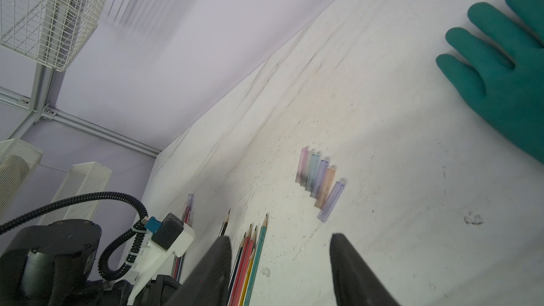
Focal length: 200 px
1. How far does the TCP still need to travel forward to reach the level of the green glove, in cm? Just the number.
8.9
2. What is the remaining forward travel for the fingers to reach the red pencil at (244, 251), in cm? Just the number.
12.8
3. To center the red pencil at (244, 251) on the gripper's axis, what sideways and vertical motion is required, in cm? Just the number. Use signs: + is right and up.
[-5.1, -19.3]
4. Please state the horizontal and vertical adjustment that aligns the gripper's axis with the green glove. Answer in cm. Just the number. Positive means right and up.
[18.1, 4.4]
